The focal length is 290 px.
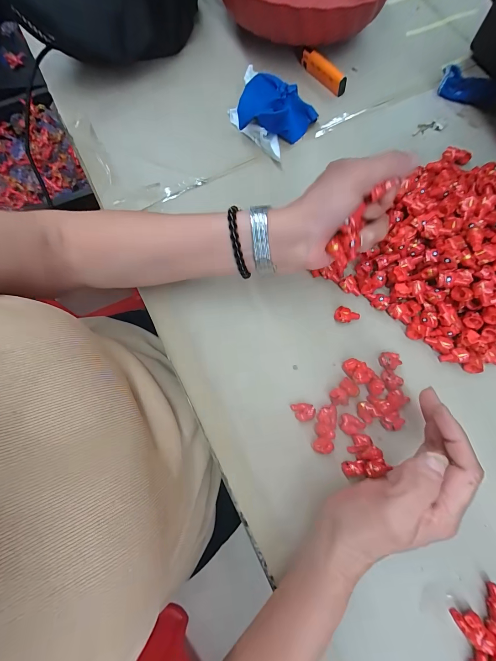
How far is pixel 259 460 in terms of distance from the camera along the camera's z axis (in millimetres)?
297

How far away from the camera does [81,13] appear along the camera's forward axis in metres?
0.336

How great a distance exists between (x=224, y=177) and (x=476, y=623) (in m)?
0.508

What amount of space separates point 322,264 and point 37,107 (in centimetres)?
75.4

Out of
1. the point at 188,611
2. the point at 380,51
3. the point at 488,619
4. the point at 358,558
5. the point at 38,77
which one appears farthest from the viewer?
the point at 188,611

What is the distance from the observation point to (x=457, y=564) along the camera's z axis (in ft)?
0.866

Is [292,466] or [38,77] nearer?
[292,466]

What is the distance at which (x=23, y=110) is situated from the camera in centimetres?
60.8

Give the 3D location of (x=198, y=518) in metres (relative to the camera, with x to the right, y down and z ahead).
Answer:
(-0.051, 0.195, 0.298)

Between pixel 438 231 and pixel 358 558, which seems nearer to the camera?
pixel 358 558

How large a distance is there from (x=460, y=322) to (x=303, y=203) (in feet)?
0.695

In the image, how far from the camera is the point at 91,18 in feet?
1.116

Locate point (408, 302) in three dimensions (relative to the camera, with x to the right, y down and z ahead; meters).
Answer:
(0.173, -0.030, 0.310)

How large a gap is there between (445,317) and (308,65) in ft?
1.285

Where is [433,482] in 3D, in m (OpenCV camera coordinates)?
(0.121, 0.100, 0.188)

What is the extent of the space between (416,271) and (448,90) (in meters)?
0.296

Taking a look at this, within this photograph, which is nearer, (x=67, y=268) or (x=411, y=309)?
(x=67, y=268)

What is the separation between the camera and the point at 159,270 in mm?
277

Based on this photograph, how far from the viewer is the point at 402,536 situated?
0.185 m

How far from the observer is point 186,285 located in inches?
12.83

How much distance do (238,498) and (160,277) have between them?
0.236m

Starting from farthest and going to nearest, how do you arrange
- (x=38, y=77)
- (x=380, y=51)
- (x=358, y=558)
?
1. (x=38, y=77)
2. (x=380, y=51)
3. (x=358, y=558)

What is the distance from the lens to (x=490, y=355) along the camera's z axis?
29.8 cm
